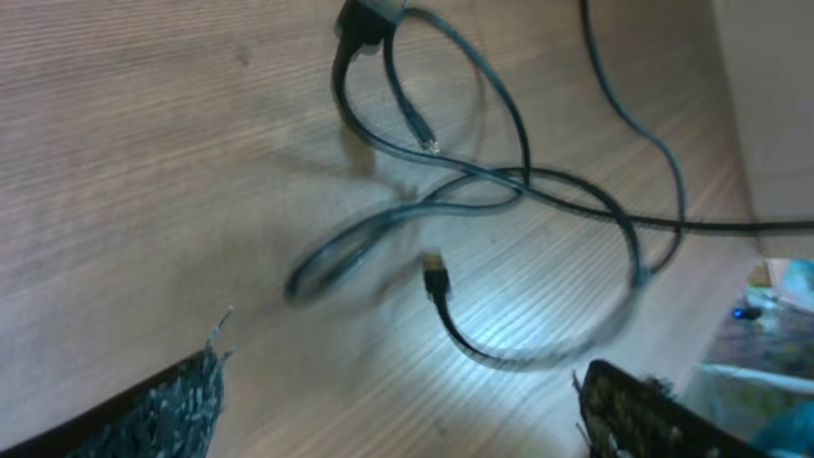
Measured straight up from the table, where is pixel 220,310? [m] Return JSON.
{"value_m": 0.000}

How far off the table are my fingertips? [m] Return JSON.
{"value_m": 0.130}

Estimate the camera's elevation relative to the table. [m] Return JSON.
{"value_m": 0.210}

